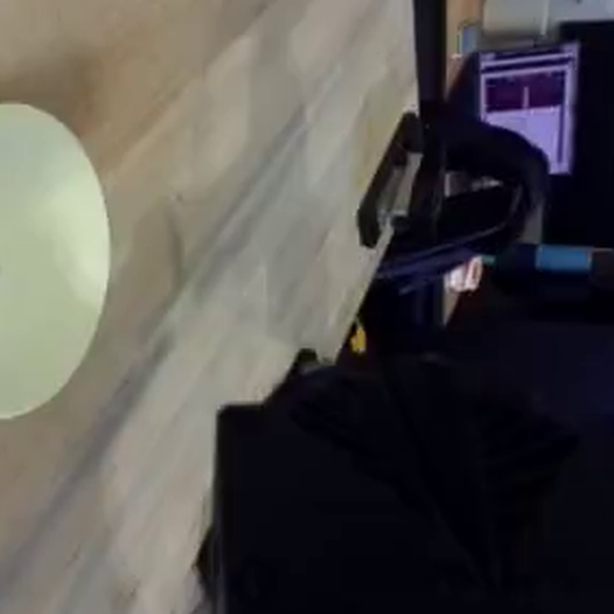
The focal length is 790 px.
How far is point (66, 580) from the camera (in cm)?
35.4
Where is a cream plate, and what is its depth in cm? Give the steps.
Position in the image: (1, 253)
Endpoints: (2, 105), (2, 416)
Apparent span = 416 - 105 = 311 px
Real span ≈ 11.3 cm
Depth = focal length × real span / apparent span = 790 × 11.3 / 311 = 28.7 cm
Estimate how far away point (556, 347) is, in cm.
194.8
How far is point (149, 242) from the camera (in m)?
0.388
